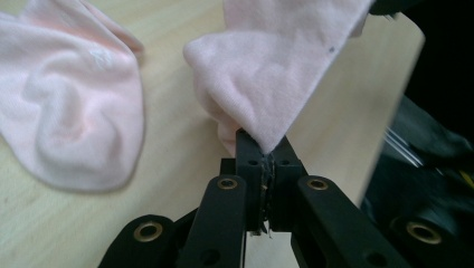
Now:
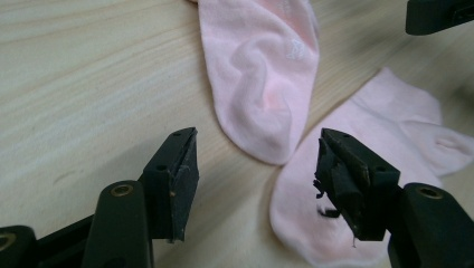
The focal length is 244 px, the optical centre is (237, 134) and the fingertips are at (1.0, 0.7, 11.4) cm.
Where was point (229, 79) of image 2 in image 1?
[25, 118]
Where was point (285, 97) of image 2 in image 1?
[108, 114]
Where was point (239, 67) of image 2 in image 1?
[34, 100]
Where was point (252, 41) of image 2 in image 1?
[39, 68]
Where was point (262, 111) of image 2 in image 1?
[74, 139]
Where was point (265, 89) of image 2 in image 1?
[83, 112]
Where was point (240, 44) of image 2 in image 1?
[29, 74]
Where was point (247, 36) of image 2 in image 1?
[36, 62]
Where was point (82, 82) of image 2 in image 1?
out of view
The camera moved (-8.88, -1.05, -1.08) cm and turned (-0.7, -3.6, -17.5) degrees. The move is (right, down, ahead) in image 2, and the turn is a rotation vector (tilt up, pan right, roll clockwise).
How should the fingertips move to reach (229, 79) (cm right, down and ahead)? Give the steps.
Match in image 1: (25, 118)
Lens distortion: small
Without the rotation = (25, 118) rotated by (0.7, 3.6, 17.5) degrees = (64, 58)
Parallax in x = 64 - 229 = -165 px
Pixels from centre = 64 - 237 = -173 px
Depth = (focal length · move right - pixels from centre · move ahead) / parallax = (244 · (-8.88) - (-173) · (-1.08)) / (-165) = (-2166.72 - 186.84) / (-165) = -2353.56 / (-165) = 14.3 cm
Right of the camera = (x - centre x) · depth / focal length = (229 - 237) · 14.3 / 244 = -0.5 cm
Down from the camera = (y - centre y) · depth / focal length = (79 - 134) · 14.3 / 244 = -3.2 cm
Offset = (right, down, depth) - fingertips = (-0.5, -3.2, 14.3) - (1.0, 0.7, 11.4) = (-1.5, -3.9, 2.9) cm
Between the fingers? no
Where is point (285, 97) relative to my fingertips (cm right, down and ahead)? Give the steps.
Match in image 1: (108, 114)
Lens distortion: small
Without the rotation = (108, 114) rotated by (0.7, 3.6, 17.5) degrees = (139, 77)
Parallax in x = 139 - 285 = -146 px
Pixels from centre = 139 - 237 = -98 px
Depth = (focal length · move right - pixels from centre · move ahead) / parallax = (244 · (-8.88) - (-98) · (-1.08)) / (-146) = (-2166.72 - 105.84) / (-146) = -2272.56 / (-146) = 15.6 cm
Right of the camera = (x - centre x) · depth / focal length = (285 - 237) · 15.6 / 244 = 3.1 cm
Down from the camera = (y - centre y) · depth / focal length = (97 - 134) · 15.6 / 244 = -2.4 cm
Offset = (right, down, depth) - fingertips = (3.1, -2.4, 15.6) - (1.0, 0.7, 11.4) = (2.1, -3.1, 4.2) cm
Between the fingers? no
